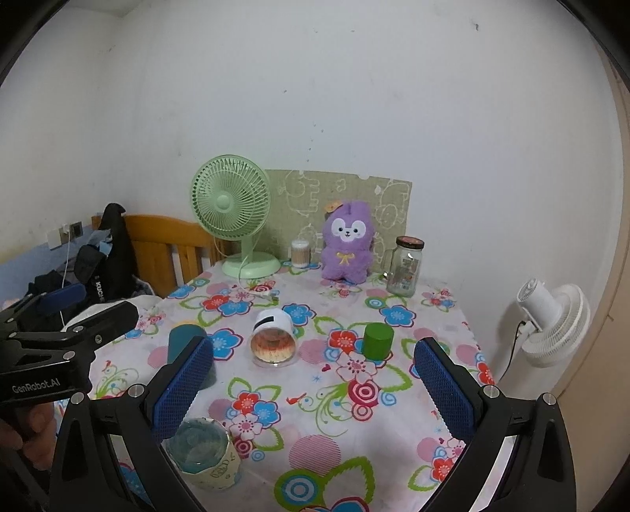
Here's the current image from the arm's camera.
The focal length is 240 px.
Is the white cup located at x=273, y=338 nearer to the point the photo was taken from than the floral tabletop located at x=354, y=425? True or false?
false
hey which is further back, the point at x=295, y=115 or the point at x=108, y=319
the point at x=295, y=115
Is the point at x=373, y=78 further back in the scene than the point at x=149, y=281? True or false?
false
